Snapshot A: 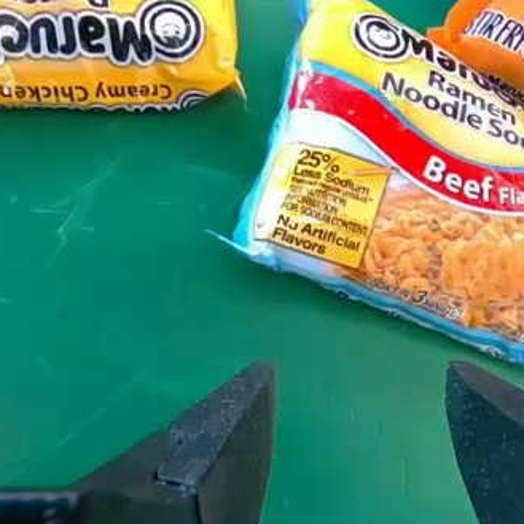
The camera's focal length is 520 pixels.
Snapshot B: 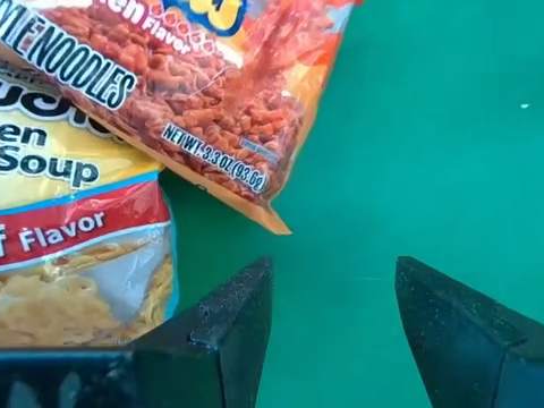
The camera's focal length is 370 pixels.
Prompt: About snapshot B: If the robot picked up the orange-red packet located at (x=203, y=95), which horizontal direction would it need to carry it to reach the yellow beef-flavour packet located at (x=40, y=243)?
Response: Left

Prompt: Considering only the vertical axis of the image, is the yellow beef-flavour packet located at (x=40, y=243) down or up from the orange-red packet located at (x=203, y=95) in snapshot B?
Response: Down

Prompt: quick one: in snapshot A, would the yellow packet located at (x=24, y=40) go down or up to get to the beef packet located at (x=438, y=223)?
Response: Down

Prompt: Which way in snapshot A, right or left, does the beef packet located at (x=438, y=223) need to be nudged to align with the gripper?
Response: Left

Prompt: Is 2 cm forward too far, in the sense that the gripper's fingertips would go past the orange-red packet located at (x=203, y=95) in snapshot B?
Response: Nope

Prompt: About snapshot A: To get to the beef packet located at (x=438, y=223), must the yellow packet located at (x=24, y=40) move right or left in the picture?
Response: Right

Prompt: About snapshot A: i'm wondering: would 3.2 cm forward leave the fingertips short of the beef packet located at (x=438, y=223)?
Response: Yep

